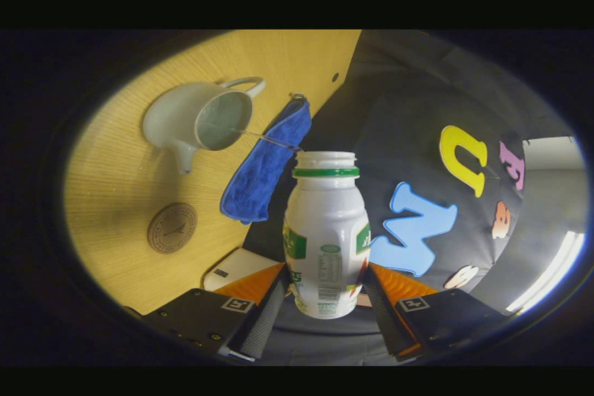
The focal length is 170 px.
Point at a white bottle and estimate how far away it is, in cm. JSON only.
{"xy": [327, 227], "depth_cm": 9.3}
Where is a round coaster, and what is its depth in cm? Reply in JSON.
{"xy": [180, 224], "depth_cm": 17.3}
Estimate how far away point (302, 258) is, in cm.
10.2
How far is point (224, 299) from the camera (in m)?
0.066
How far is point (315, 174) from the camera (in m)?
0.092
